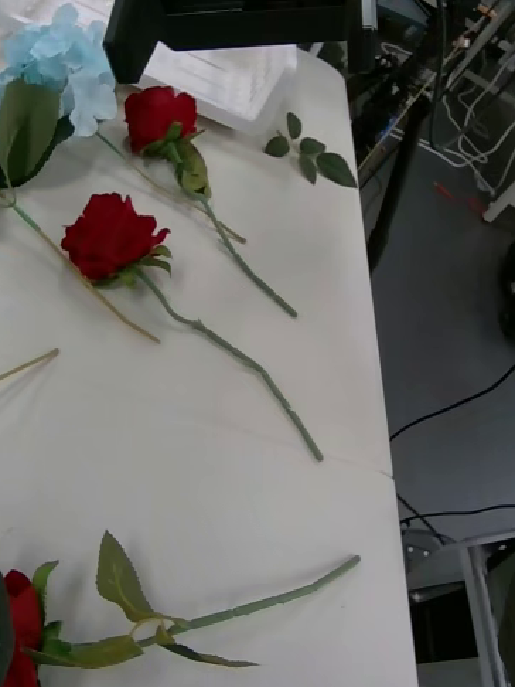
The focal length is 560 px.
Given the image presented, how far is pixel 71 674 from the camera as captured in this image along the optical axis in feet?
1.052

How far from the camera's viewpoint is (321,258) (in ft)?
2.189

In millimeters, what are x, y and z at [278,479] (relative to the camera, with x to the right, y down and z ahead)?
(17, 110, 456)

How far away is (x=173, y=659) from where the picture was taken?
0.347m

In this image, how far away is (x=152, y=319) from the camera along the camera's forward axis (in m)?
0.495

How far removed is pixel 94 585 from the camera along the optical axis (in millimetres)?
351

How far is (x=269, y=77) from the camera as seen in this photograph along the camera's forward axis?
0.747 m

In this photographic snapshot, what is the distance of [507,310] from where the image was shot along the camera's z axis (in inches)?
89.27

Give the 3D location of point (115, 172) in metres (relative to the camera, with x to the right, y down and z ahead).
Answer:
(-0.154, -0.186, 0.592)

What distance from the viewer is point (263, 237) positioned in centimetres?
64.1

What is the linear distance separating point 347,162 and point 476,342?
58.07 inches

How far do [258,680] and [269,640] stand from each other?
2.5 centimetres

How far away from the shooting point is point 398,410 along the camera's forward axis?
171.7cm

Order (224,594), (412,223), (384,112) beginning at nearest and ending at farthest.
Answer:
(224,594), (384,112), (412,223)

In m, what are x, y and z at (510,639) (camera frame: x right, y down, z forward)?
(0.047, 0.055, 0.105)

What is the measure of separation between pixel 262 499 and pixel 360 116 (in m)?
0.860

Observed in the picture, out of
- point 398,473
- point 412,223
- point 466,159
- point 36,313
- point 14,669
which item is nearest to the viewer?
point 14,669

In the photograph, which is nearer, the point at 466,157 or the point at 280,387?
the point at 280,387

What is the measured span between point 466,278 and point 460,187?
0.829 meters

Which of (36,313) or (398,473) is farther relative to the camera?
(398,473)

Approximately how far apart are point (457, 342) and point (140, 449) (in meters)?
1.846

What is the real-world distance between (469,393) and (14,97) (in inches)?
69.63

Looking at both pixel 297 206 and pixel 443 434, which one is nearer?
pixel 297 206
